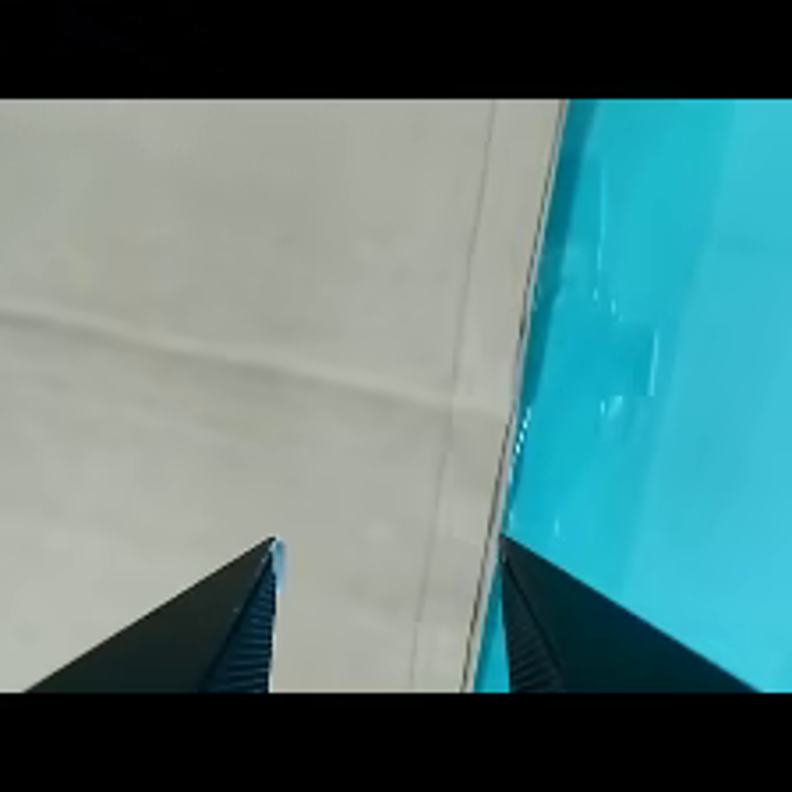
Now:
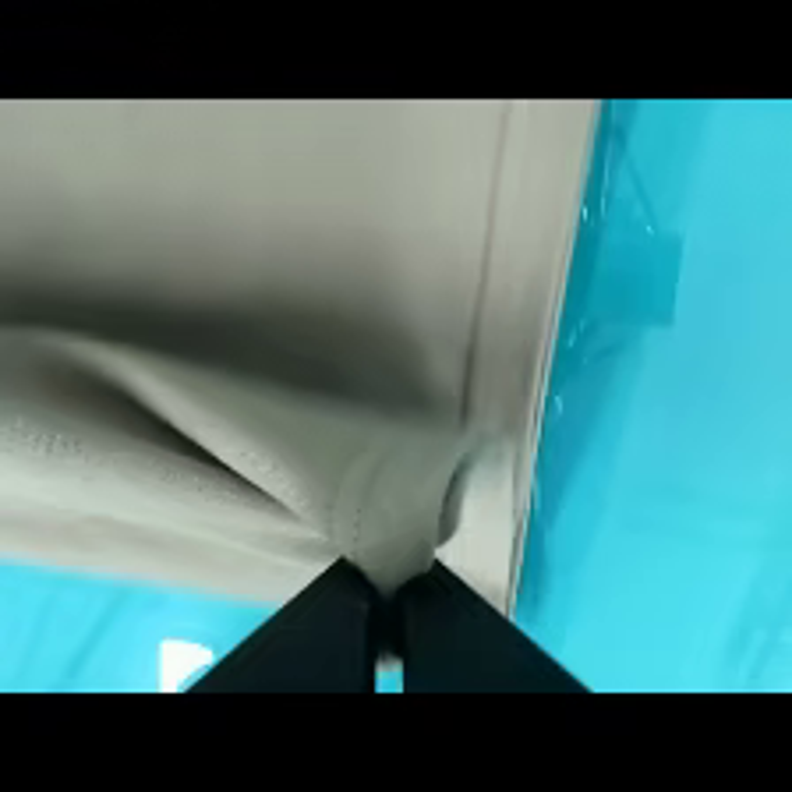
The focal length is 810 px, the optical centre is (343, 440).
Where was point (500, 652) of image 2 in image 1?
on the gripper
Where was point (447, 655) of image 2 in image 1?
on the gripper
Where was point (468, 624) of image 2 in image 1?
on the gripper
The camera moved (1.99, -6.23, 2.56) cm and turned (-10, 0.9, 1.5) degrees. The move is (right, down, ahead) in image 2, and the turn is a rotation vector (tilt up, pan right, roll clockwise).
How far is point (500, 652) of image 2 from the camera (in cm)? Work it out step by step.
Match in image 1: it moves with the camera, so can't triangulate
Estimated depth ≈ 11.4 cm
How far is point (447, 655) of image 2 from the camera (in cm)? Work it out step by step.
Match in image 1: it moves with the camera, so can't triangulate
Estimated depth ≈ 11.4 cm
